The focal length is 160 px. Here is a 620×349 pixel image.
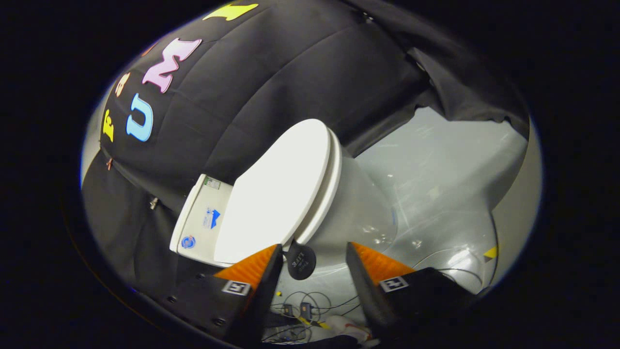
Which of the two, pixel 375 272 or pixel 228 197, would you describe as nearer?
pixel 375 272

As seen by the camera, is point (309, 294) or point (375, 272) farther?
point (309, 294)

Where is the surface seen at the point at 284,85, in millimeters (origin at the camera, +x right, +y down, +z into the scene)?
(-116, -433, 515)

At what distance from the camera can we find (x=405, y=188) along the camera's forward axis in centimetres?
52.4

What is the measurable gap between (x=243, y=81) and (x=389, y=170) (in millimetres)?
740

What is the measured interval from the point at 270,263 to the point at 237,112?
0.686 meters

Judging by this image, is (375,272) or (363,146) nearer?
(375,272)

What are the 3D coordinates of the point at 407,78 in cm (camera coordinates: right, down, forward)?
(45.0, -56.5, 50.1)

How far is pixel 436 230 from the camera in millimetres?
364

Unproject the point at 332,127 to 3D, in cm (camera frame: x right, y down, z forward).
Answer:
(8.6, -28.5, 69.5)

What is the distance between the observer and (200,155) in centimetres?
68.7

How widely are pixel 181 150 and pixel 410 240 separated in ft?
3.744

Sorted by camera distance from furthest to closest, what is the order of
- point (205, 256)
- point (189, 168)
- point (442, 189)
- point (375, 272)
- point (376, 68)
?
point (189, 168), point (376, 68), point (442, 189), point (205, 256), point (375, 272)

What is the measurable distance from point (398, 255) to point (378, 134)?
0.642 m

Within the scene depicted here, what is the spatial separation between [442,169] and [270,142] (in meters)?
0.748

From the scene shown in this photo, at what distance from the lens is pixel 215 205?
1.577 feet

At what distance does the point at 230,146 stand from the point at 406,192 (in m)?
0.804

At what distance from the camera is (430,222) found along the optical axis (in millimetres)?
393

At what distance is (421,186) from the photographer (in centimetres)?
48.0

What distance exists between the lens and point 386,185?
58.9 cm

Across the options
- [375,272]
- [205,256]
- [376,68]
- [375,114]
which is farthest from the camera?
[375,114]

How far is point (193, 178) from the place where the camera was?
0.789m

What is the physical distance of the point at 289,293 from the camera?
1.852ft
